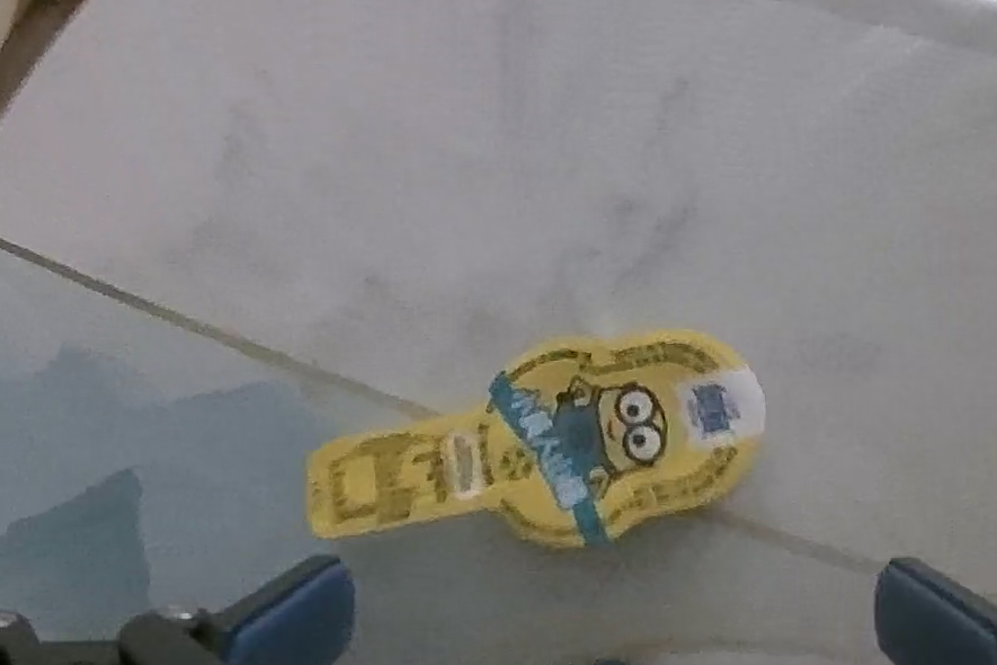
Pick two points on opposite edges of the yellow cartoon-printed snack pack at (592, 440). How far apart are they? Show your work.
Actual size ≈ 11.9 cm
Edge pixels: (307, 469), (763, 424)
Size in pixels = √((763 - 307)² + (469 - 424)²) = 458 px
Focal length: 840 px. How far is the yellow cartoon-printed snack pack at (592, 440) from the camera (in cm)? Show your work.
Distance from the camera = focal length × actual size / size in pixels = 840 × 11.9 / 458 = 21.8 cm
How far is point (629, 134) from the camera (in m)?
0.244
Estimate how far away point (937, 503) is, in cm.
19.9
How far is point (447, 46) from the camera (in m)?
0.265
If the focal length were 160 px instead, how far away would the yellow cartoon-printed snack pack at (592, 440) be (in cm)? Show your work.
Distance from the camera = focal length × actual size / size in pixels = 160 × 11.9 / 458 = 4.2 cm
